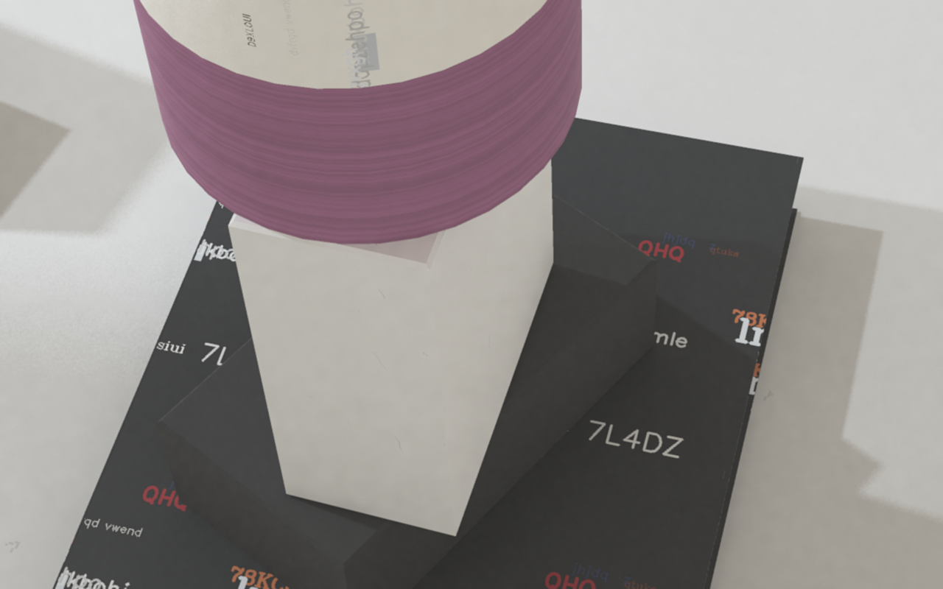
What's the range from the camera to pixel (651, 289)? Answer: About 49.0 centimetres.
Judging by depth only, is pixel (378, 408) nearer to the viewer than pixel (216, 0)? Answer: Nope.
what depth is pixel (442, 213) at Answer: About 37.1 centimetres.
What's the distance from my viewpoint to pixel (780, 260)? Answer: About 54.8 centimetres.
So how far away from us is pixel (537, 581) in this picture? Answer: About 47.6 centimetres.
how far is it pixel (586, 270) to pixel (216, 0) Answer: About 16.7 centimetres.
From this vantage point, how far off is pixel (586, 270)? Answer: About 48.2 centimetres.
